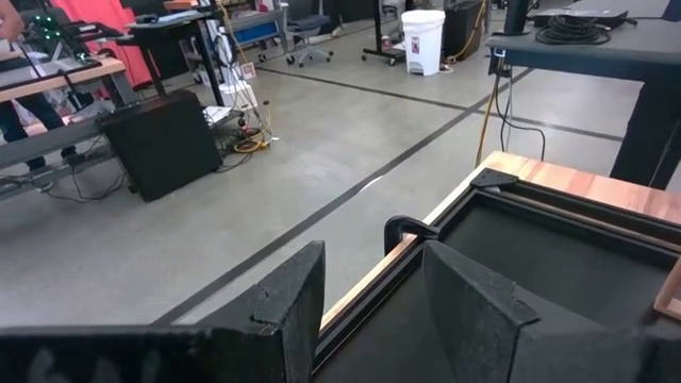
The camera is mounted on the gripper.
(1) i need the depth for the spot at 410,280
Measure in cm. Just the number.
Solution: 45.6
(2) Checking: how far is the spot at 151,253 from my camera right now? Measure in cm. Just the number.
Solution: 186.4
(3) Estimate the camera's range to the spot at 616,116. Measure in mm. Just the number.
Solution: 2575
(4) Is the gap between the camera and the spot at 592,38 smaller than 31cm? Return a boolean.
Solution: False
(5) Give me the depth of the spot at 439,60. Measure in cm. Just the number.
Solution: 387.4
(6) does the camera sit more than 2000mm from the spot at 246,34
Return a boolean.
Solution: True
